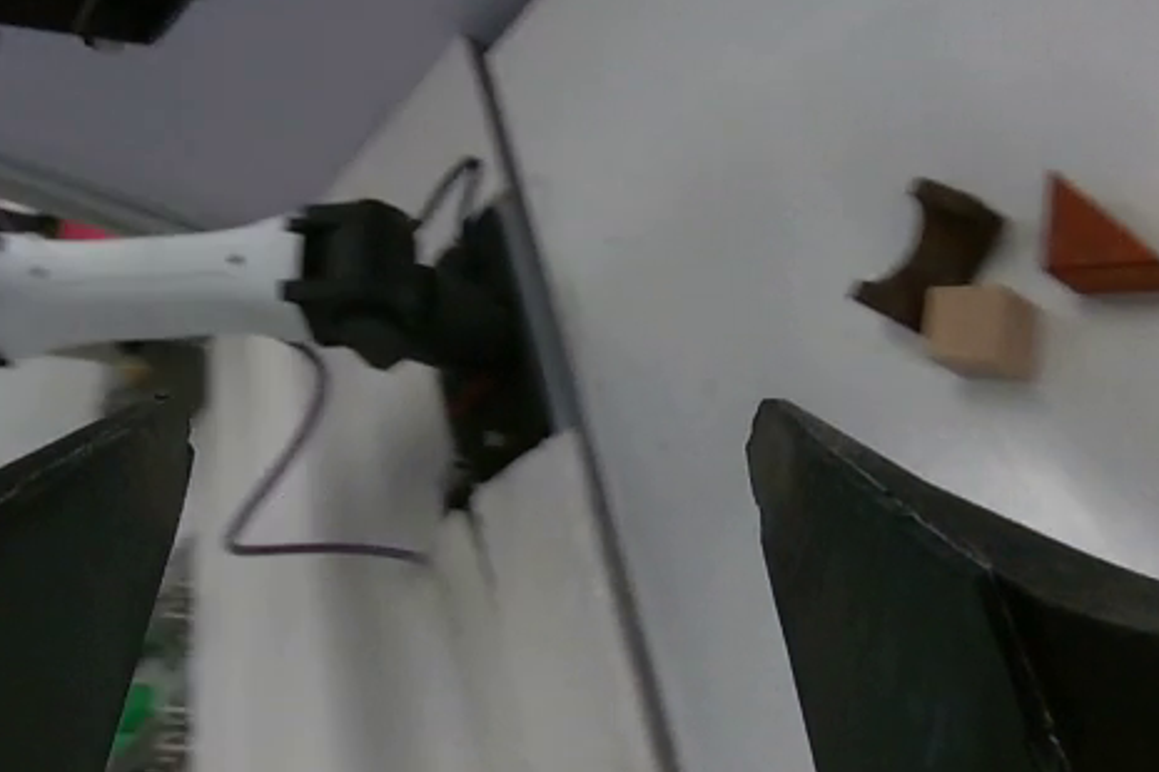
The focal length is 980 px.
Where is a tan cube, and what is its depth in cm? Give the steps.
Pixel: (978, 329)
Endpoints: (923, 333), (1038, 333)
Apparent size = 1038 − 923 = 115 px
Real size ≈ 4.2 cm
Depth = focal length × real size ÷ apparent size = 980 × 4.2 ÷ 115 = 35.8 cm
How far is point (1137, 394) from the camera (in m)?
0.349
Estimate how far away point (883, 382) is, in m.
0.432
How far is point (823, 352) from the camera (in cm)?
46.2
